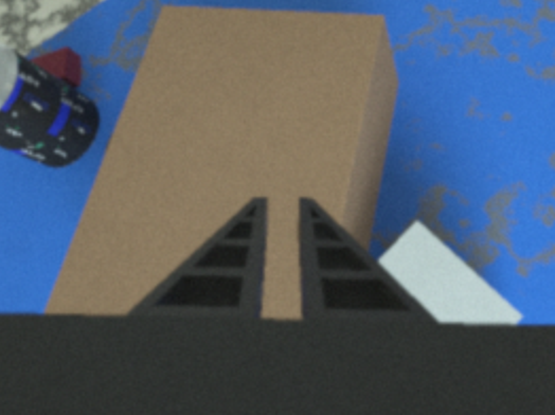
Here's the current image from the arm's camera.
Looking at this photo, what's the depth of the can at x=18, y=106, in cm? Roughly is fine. about 36 cm
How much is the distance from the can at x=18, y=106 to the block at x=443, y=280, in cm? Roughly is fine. about 32 cm
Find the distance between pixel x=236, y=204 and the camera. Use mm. about 288 mm
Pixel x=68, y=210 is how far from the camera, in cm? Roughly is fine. about 44 cm
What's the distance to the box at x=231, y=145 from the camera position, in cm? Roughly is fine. about 30 cm
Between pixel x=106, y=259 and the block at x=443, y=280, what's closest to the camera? the block at x=443, y=280
